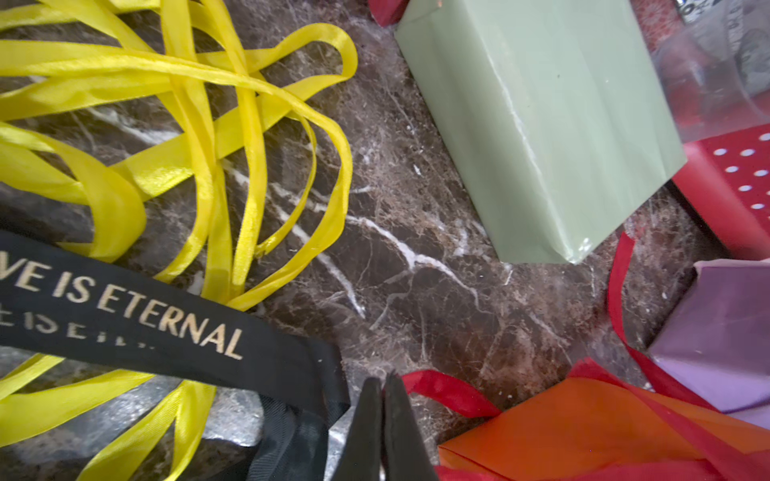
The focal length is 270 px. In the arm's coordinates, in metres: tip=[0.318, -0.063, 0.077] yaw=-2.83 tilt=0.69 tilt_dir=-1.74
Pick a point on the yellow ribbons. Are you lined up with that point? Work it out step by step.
Yellow ribbons: at (208, 124)
Spot straight below the gripper: (340, 346)
Offset right in the image ≈ -0.069 m
Offset up in the image ≈ 0.107 m
Image right, in the arm's axes = (cos(yaw), sin(yaw)) = (cos(-2.83), sin(-2.83)) = (-0.952, -0.307)
Image up, in the arm's axes = (-sin(yaw), cos(yaw)) = (0.307, -0.952)
Move = offset right × image right + offset up × image up = -0.069 × (-0.952, -0.307) + 0.107 × (0.307, -0.952) = (0.099, -0.081) m
Goal = tip + move = (0.318, -0.063) + (0.099, -0.081) = (0.417, -0.144) m
Length of the move = √(0.099² + (-0.081)²) = 0.128 m
Lined up (within 0.02 m)? 0.128 ≥ 0.02, so no
